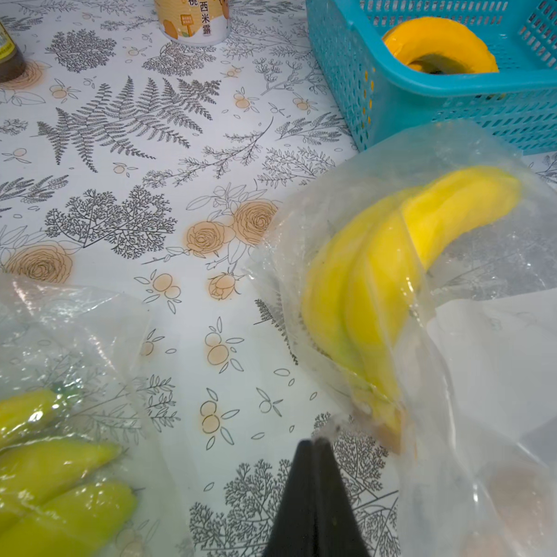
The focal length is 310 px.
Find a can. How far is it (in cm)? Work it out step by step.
Position in the image: (194, 20)
Edge pixels: (160, 23), (228, 23)
Size in the image = 228 − 160 = 68 px
Real size ≈ 6.7 cm
Depth = focal length × real size ÷ size in the image = 310 × 6.7 ÷ 68 = 30.5 cm
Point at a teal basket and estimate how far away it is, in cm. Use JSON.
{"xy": [553, 45], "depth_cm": 37.6}
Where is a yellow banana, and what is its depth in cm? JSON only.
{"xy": [39, 469], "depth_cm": 13.4}
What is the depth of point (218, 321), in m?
0.20
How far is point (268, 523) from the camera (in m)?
0.06
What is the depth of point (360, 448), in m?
0.18
